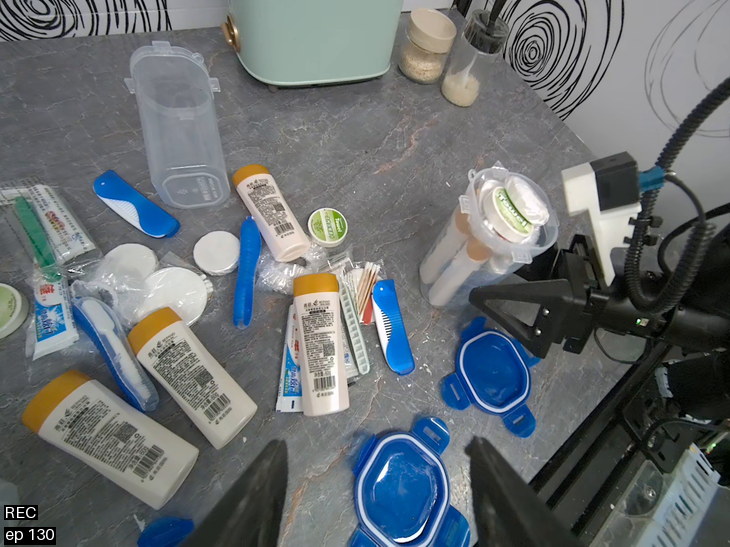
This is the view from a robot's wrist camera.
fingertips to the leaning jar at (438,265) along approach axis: 8.8 inches
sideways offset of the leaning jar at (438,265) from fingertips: right: 2.5 inches
